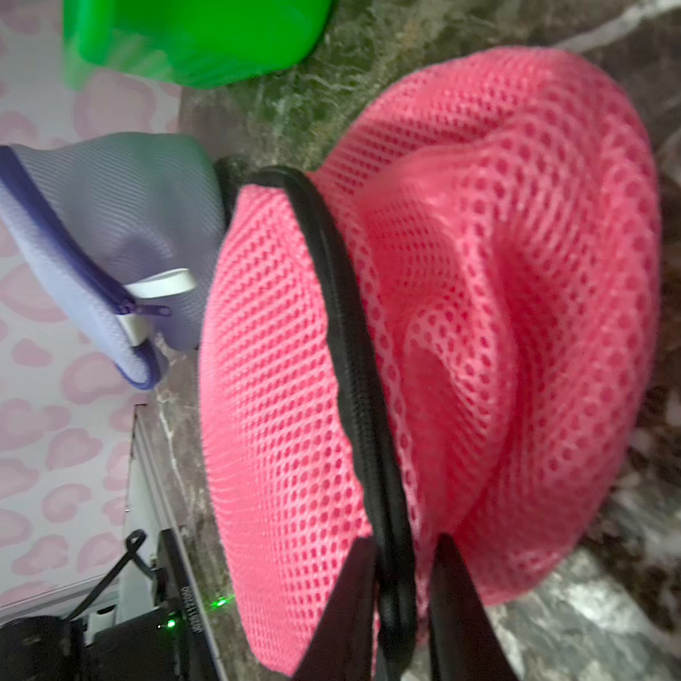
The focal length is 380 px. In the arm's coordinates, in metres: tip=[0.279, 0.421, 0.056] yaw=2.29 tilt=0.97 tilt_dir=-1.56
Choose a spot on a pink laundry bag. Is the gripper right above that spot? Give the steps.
Pink laundry bag: pixel (432, 320)
Where the gripper would land: (492, 522)
Offset right in the image ~ 0.019 m (measured in the arm's xy plane; from this camera angle, the point appears left of the landing spot)
Offset up in the image ~ 0.054 m
Image right, in the arm's axes = (cos(yaw), sin(yaw)) = (cos(2.29), sin(2.29)) = (-0.659, 0.752)
Image up, in the arm's axes = (-sin(yaw), cos(yaw)) = (-0.752, -0.659)
Move = offset right * image right + offset up * image up = 0.019 * (-0.659, 0.752) + 0.054 * (-0.752, -0.659) = (-0.053, -0.021) m
Target = tip + move = (0.279, 0.421) + (-0.053, -0.021) = (0.226, 0.400) m
Length of the move = sqrt((-0.053)**2 + (-0.021)**2) = 0.057 m
Lined up (within 0.02 m)? 0.057 >= 0.02, so no
